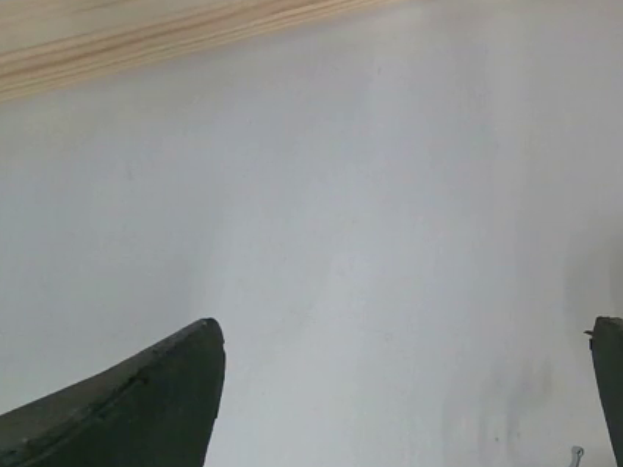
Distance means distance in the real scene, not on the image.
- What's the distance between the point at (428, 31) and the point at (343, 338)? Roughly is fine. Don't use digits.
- Six inches
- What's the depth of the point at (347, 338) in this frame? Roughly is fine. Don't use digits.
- Ten inches
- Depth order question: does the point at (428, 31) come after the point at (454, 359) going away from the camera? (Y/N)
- Y
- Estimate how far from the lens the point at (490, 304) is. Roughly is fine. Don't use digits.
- Ten inches
